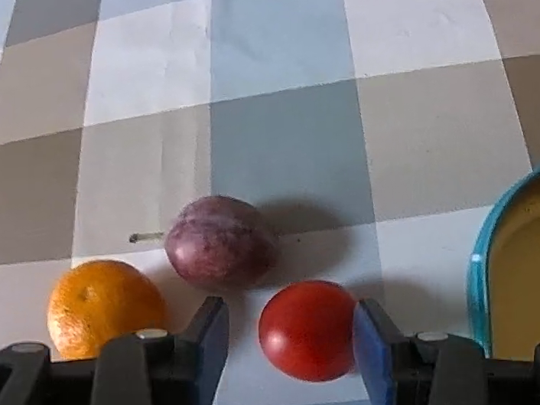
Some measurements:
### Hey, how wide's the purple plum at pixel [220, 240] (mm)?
36

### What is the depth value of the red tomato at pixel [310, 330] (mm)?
174

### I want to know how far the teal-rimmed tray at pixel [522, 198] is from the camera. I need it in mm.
181

